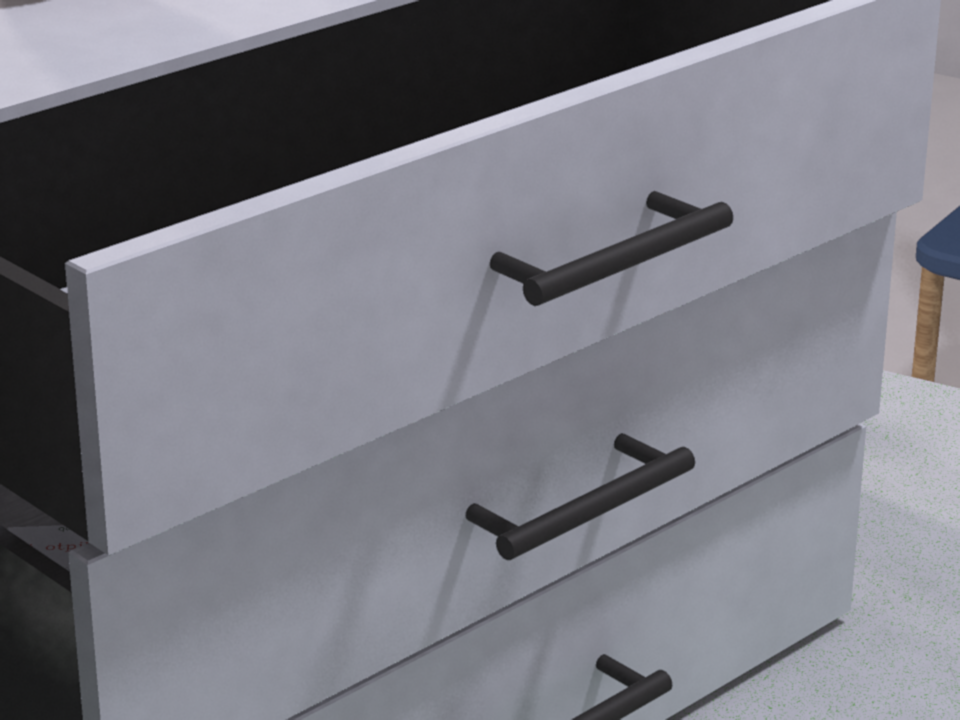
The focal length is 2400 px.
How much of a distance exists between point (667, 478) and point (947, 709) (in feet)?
0.823

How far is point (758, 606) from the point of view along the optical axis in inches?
46.70

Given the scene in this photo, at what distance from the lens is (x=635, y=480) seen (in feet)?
3.317

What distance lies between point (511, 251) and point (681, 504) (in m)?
0.210

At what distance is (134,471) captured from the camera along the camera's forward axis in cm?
83.8

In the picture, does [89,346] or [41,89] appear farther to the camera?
[41,89]

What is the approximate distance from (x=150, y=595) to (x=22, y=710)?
9.4cm

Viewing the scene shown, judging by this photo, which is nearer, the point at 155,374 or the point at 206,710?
the point at 155,374

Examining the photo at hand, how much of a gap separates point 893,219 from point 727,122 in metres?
0.169

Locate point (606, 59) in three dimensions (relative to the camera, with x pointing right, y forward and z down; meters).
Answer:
(0.064, 1.217, -0.153)

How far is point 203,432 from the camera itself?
0.855 meters

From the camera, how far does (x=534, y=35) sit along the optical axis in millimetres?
1174

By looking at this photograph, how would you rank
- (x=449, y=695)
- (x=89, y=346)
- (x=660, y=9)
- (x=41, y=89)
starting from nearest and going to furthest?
(x=89, y=346)
(x=41, y=89)
(x=449, y=695)
(x=660, y=9)

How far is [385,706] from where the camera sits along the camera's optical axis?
101.0 centimetres

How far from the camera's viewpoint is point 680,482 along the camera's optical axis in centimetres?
109.2

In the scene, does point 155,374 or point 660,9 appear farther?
point 660,9

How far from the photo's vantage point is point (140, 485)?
84.2 cm

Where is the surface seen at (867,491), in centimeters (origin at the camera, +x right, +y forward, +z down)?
(22.2, 137.4, 7.5)

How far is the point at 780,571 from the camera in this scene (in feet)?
3.902

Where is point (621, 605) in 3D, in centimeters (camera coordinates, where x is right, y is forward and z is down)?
(6.5, 110.5, 11.3)

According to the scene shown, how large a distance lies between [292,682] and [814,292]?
324mm

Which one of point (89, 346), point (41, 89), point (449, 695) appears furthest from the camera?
point (449, 695)

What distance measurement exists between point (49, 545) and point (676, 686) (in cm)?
32.1
